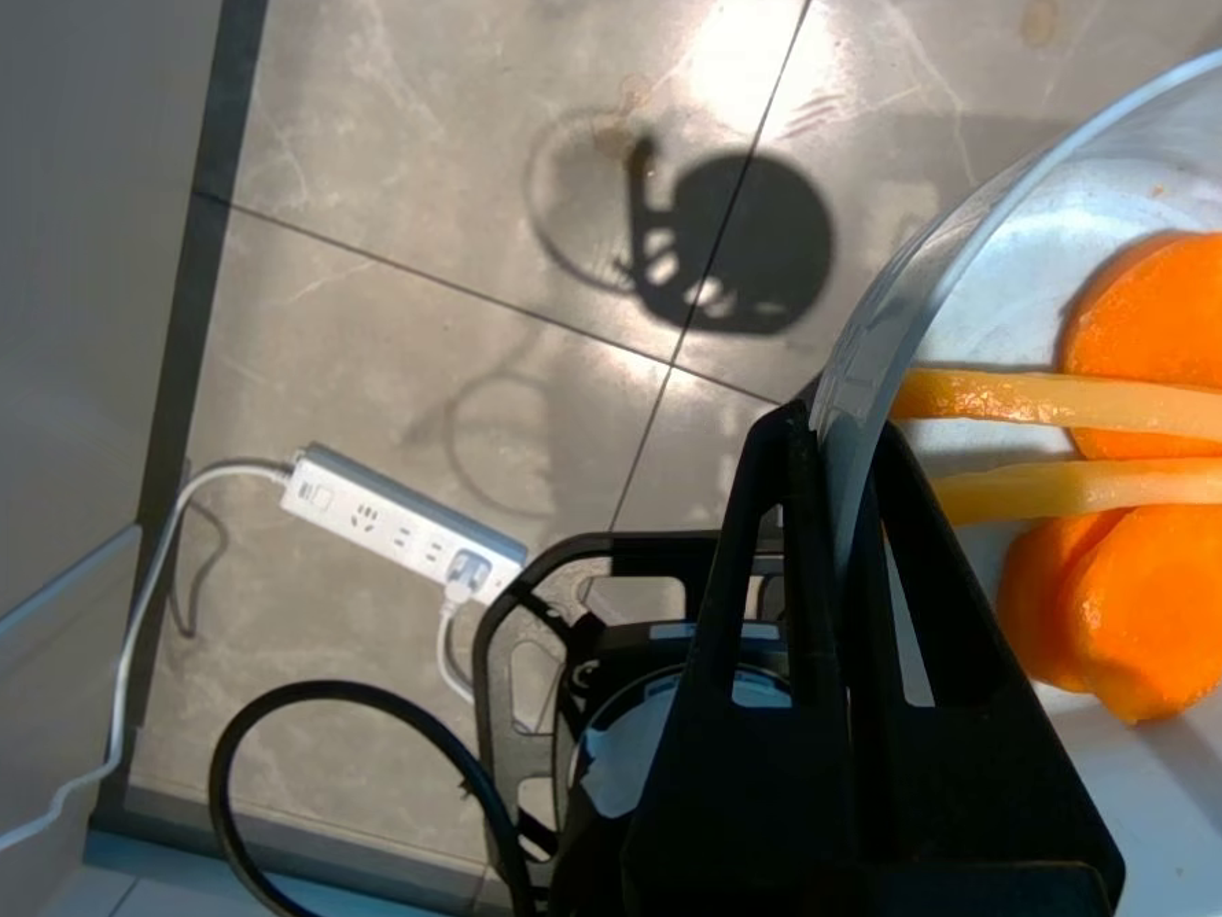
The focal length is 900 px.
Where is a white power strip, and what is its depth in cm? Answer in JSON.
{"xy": [339, 496], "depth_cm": 76.6}
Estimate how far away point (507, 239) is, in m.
0.721
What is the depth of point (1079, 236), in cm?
19.4
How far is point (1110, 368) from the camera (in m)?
0.197
